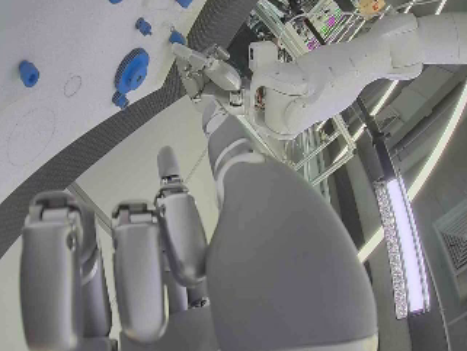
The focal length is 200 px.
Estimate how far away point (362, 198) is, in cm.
244.6
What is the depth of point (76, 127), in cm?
22.8
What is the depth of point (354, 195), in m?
2.612
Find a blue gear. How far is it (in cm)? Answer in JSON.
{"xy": [131, 73], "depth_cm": 24.7}
